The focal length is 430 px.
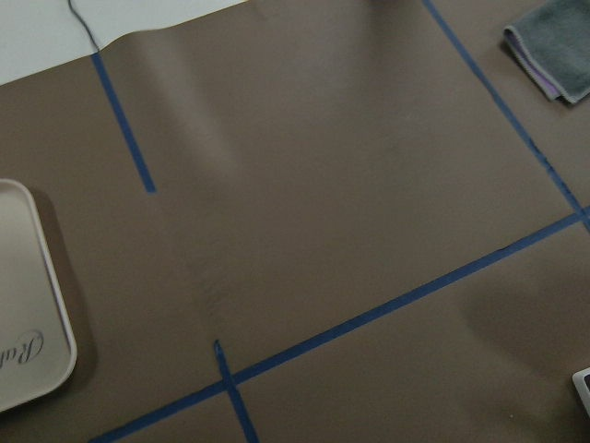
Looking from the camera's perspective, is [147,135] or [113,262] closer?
[113,262]

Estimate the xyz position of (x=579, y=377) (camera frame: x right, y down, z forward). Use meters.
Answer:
(0.261, 0.142, 0.392)

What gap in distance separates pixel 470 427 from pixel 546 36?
17.69 inches

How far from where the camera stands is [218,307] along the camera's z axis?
16.11 inches

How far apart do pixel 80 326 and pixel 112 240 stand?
0.281ft

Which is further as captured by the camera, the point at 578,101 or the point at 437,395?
the point at 578,101

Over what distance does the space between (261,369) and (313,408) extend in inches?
2.29

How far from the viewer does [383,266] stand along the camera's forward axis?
0.427 meters

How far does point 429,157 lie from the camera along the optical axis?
0.465 m

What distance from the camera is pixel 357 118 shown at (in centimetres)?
47.8

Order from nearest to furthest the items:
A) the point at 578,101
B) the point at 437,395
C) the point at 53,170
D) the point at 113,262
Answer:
the point at 437,395, the point at 113,262, the point at 53,170, the point at 578,101

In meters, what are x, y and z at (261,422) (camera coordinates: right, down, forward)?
(-0.030, 0.176, 0.380)

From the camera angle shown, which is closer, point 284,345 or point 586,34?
point 284,345

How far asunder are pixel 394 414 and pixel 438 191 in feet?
0.740

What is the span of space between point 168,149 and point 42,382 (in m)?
0.251

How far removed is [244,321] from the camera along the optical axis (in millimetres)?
406

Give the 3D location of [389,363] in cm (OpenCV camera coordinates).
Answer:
(8.7, 12.9, 39.8)

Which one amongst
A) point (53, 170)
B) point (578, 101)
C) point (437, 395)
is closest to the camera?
point (437, 395)

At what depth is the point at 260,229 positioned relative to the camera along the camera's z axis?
434 millimetres

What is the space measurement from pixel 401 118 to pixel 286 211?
0.170 meters

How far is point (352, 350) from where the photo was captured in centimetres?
40.1

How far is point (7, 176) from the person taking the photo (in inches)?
17.45

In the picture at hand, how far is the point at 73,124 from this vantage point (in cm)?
46.4
